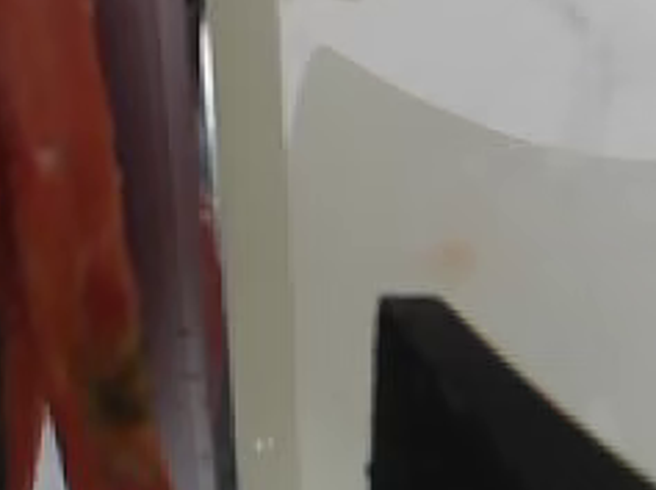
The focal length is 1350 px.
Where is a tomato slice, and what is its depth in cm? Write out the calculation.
Pixel: (81, 300)
Edge pixels: (27, 304), (133, 284)
Size in the image = sqrt((133 - 27)**2 + (304 - 284)**2) = 108 px
Physical size ~ 1.1 cm
Depth = focal length * physical size / size in the image = 1350 * 1.1 / 108 = 13.8 cm
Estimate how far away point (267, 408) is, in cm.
20.7
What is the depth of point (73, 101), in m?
0.132
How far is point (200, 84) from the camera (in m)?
0.188
